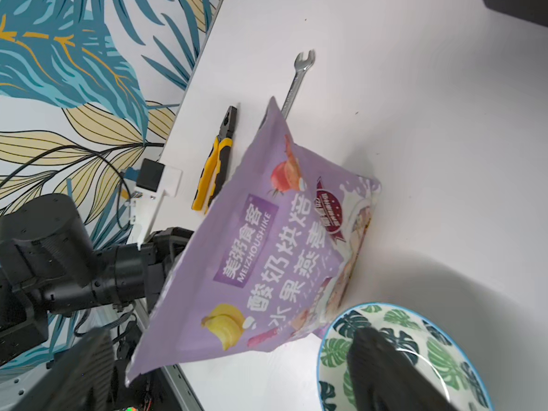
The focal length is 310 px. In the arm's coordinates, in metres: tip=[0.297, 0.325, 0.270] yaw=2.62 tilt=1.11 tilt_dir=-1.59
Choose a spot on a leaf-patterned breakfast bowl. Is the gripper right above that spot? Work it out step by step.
Leaf-patterned breakfast bowl: at (415, 336)
Going straight down, the gripper lands at: (430, 333)
Offset right in the image ~ -0.016 m
Offset up in the image ~ -0.002 m
Image right, in the arm's axes = (cos(yaw), sin(yaw)) = (cos(2.62), sin(2.62)) = (-0.867, 0.498)
Image up, in the arm's axes = (-sin(yaw), cos(yaw)) = (-0.498, -0.867)
Move = offset right * image right + offset up * image up = -0.016 * (-0.867, 0.498) + (-0.002) * (-0.498, -0.867) = (0.015, -0.006) m
New position = tip + move = (0.297, 0.325) + (0.015, -0.006) = (0.312, 0.319) m
Distance to move = sqrt(0.015**2 + (-0.006)**2) = 0.016 m
Lined up (within 0.02 m)? 0.016 < 0.02, so yes
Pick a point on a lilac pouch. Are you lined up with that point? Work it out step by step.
Lilac pouch: at (257, 280)
Going straight down, the gripper lands at: (430, 333)
Offset right in the image ~ -0.065 m
Offset up in the image ~ 0.029 m
Image right, in the arm's axes = (cos(yaw), sin(yaw)) = (cos(2.62), sin(2.62)) = (-0.867, 0.498)
Image up, in the arm's axes = (-sin(yaw), cos(yaw)) = (-0.498, -0.867)
Move = offset right * image right + offset up * image up = -0.065 * (-0.867, 0.498) + 0.029 * (-0.498, -0.867) = (0.042, -0.058) m
New position = tip + move = (0.297, 0.325) + (0.042, -0.058) = (0.339, 0.267) m
Distance to move = sqrt(0.042**2 + (-0.058)**2) = 0.072 m
Lined up (within 0.02 m)? 0.072 >= 0.02, so no
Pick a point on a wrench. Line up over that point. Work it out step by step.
Wrench: at (300, 63)
Going straight down, the gripper lands at: (430, 333)
Offset right in the image ~ -0.098 m
Offset up in the image ~ 0.322 m
Image right, in the arm's axes = (cos(yaw), sin(yaw)) = (cos(2.62), sin(2.62)) = (-0.867, 0.498)
Image up, in the arm's axes = (-sin(yaw), cos(yaw)) = (-0.498, -0.867)
Move = offset right * image right + offset up * image up = -0.098 * (-0.867, 0.498) + 0.322 * (-0.498, -0.867) = (-0.075, -0.328) m
New position = tip + move = (0.297, 0.325) + (-0.075, -0.328) = (0.222, -0.003) m
Distance to move = sqrt((-0.075)**2 + (-0.328)**2) = 0.336 m
Lined up already (within 0.02 m)? 0.336 >= 0.02, so no
